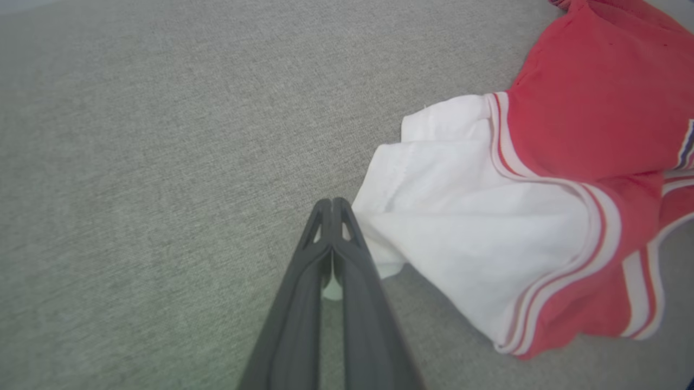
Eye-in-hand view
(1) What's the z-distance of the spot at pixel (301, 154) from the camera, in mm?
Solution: 143 millimeters
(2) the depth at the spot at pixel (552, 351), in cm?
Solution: 11.5 centimeters
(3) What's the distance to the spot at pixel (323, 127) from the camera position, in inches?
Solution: 6.0 inches
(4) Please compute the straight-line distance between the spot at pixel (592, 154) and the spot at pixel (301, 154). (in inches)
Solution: 6.3 inches
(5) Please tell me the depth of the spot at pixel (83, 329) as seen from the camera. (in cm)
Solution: 10.0 centimeters
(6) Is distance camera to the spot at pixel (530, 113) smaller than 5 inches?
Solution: Nope
